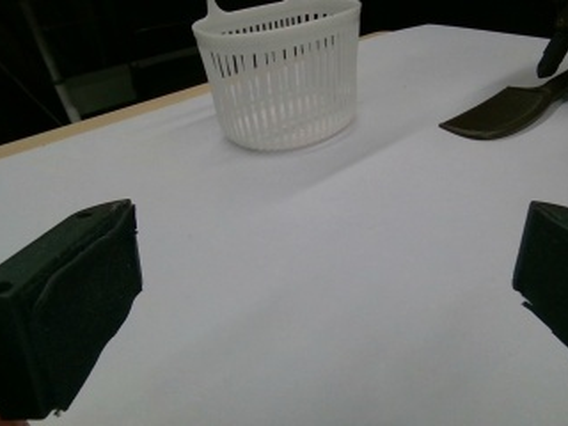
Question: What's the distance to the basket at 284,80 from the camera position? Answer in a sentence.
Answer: The distance between the lens and the basket at 284,80 is 28.5 cm.

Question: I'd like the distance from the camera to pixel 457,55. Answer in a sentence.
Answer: Pixel 457,55 sits 49.6 cm from the camera.

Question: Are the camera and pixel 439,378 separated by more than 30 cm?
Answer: no

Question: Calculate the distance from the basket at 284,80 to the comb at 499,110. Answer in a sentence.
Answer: In the real scene, the basket at 284,80 and the comb at 499,110 are separated by 19.6 cm, point to point.

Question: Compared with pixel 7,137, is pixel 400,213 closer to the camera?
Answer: yes

